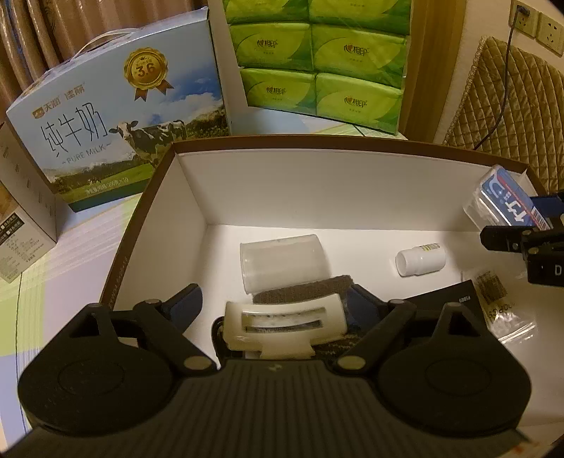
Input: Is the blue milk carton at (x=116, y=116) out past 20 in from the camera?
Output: No
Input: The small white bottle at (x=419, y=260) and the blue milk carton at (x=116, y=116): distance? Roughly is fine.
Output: ~14 in
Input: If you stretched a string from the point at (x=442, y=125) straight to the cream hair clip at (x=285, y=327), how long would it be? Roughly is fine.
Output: ~33 in
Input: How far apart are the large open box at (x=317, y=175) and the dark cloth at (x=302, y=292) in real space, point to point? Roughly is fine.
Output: ~4 in
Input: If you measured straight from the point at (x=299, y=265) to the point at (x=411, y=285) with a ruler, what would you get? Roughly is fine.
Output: ~4 in
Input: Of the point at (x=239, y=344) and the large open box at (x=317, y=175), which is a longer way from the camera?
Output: The large open box at (x=317, y=175)
